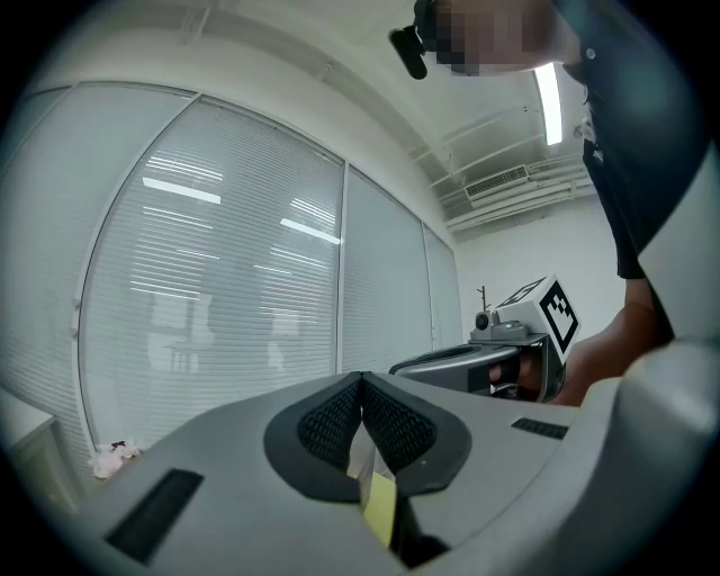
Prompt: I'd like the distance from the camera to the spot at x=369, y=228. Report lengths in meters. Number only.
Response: 1.14

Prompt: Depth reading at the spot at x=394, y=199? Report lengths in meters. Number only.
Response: 1.45

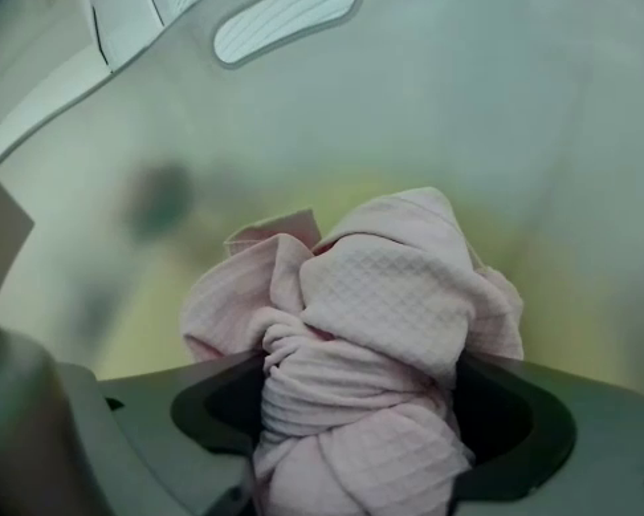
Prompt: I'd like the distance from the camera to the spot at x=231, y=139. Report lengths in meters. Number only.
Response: 0.33

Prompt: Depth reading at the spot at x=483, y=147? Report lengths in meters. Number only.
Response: 0.18

